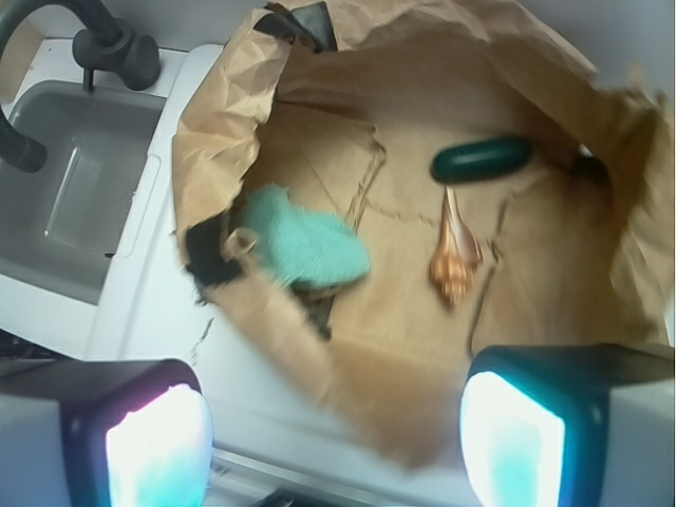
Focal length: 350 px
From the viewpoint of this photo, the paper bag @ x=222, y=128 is 16 centimetres away.
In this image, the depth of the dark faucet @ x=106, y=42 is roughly 25 centimetres.
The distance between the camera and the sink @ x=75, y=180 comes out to 35 centimetres.
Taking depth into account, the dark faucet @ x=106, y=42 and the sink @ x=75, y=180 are 16 centimetres apart.
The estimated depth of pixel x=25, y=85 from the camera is 31 centimetres.
